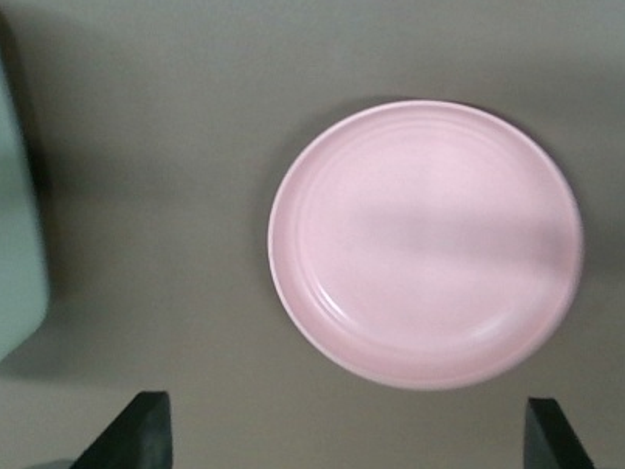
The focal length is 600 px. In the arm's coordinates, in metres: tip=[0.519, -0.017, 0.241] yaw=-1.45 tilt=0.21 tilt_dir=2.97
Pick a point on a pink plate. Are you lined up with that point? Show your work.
Pink plate: at (424, 243)
Spot straight below the gripper: (392, 193)
Gap right in the image: about 0.021 m
Gap up in the image: about -0.035 m
Image right, in the arm's axes = (cos(yaw), sin(yaw)) = (cos(-1.45), sin(-1.45)) = (0.121, -0.993)
Image up, in the arm's axes = (-sin(yaw), cos(yaw)) = (0.993, 0.121)
Move = gap right * image right + gap up * image up = 0.021 * (0.121, -0.993) + (-0.035) * (0.993, 0.121) = (-0.032, -0.025) m
Goal = tip + move = (0.519, -0.017) + (-0.032, -0.025) = (0.487, -0.042) m
Distance to move = sqrt((-0.032)^2 + (-0.025)^2) = 0.041 m
Lined up (within 0.02 m)? 0.041 >= 0.02, so no
